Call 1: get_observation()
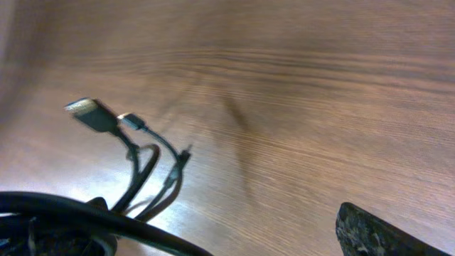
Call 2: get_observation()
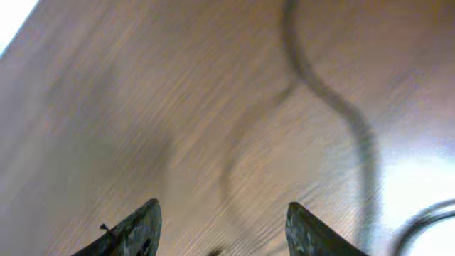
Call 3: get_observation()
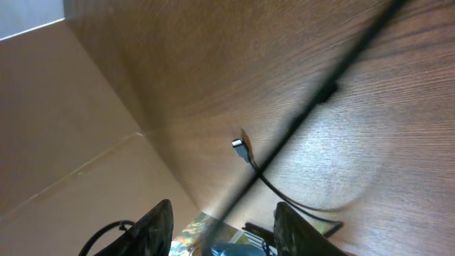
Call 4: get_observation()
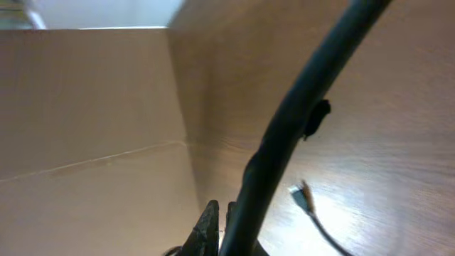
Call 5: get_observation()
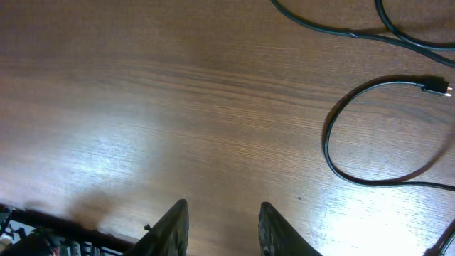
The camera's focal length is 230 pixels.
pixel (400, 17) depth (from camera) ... 25.1 cm
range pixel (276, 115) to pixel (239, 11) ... 14.4 cm
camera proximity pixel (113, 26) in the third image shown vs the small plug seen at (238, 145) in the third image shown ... the small plug seen at (238, 145) in the third image shown
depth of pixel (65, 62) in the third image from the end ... 70.4 cm
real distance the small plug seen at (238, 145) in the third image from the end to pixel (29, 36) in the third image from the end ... 71.4 cm
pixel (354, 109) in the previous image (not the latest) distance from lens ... 28.4 cm
